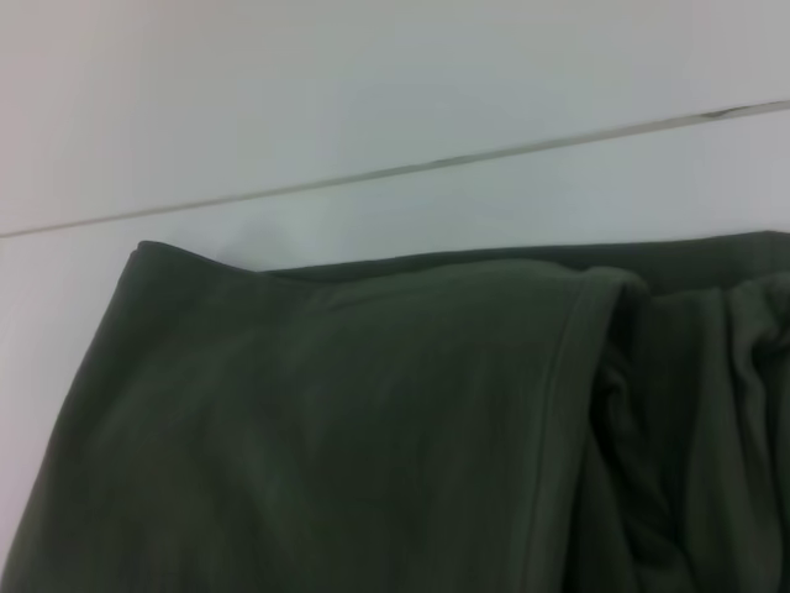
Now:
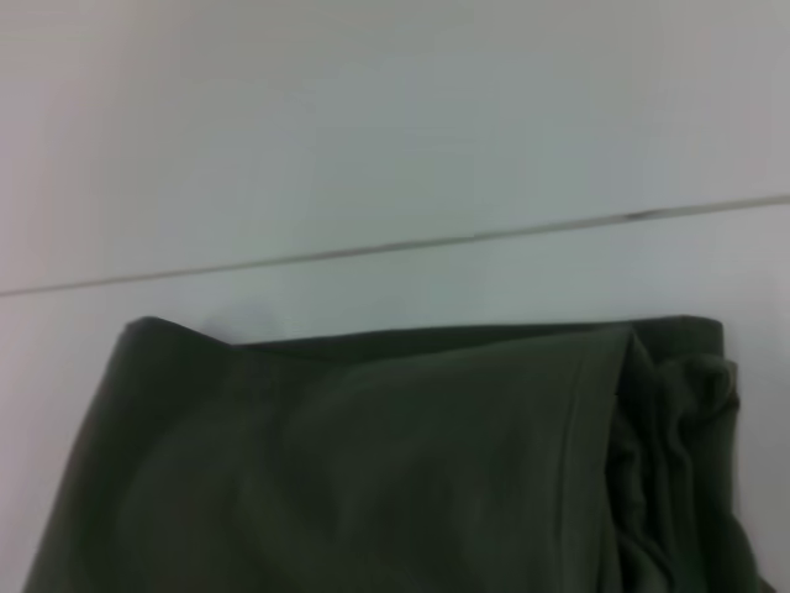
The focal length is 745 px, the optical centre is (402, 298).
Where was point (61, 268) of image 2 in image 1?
[101, 203]
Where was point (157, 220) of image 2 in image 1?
[195, 149]
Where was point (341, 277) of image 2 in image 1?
[389, 199]
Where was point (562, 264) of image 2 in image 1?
[631, 174]
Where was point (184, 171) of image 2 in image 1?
[221, 97]
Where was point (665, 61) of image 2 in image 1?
out of view
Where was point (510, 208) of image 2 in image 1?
[572, 116]
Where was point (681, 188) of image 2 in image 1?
[767, 84]
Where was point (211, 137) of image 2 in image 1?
[248, 61]
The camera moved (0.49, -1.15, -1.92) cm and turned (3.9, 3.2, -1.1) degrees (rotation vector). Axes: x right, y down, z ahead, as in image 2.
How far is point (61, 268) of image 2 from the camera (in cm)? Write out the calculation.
In image 1: (101, 203)
Lens distortion: small
Corrected for the turn = (101, 203) rotated by (-3.9, -3.2, 1.1) degrees = (55, 246)
Shift in y = 246 - 268 = -22 px
Pixels from centre = 246 - 298 = -52 px
Depth = (focal length * move down - pixels from centre * move ahead) / shift = (745 * (-1.15) - (-52) * (-1.92)) / (-22) = (-856.75 - 99.84) / (-22) = -956.59 / (-22) = 43.5 cm
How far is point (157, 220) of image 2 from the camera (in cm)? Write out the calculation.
In image 1: (195, 149)
Lens distortion: small
Corrected for the turn = (195, 149) rotated by (-3.9, -3.2, 1.1) degrees = (155, 195)
Shift in y = 195 - 220 = -25 px
Pixels from centre = 195 - 298 = -103 px
Depth = (focal length * move down - pixels from centre * move ahead) / shift = (745 * (-1.15) - (-103) * (-1.92)) / (-25) = (-856.75 - 197.76) / (-25) = -1054.51 / (-25) = 42.2 cm
